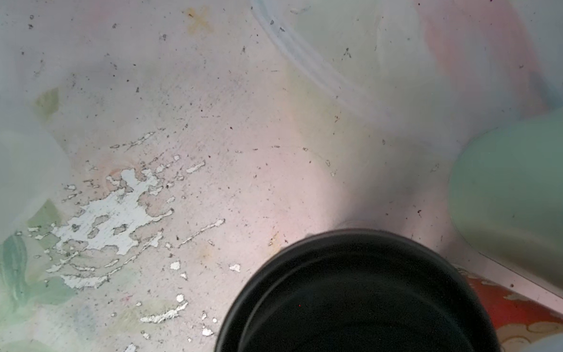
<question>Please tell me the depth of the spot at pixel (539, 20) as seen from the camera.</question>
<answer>approximately 9.4 inches</answer>
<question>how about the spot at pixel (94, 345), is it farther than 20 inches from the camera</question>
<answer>no</answer>
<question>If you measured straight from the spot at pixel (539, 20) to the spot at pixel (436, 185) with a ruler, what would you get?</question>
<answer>approximately 6.1 inches</answer>
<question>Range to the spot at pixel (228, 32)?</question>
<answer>approximately 11.0 inches</answer>
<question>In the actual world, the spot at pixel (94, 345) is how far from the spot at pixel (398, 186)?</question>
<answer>approximately 11.1 inches</answer>
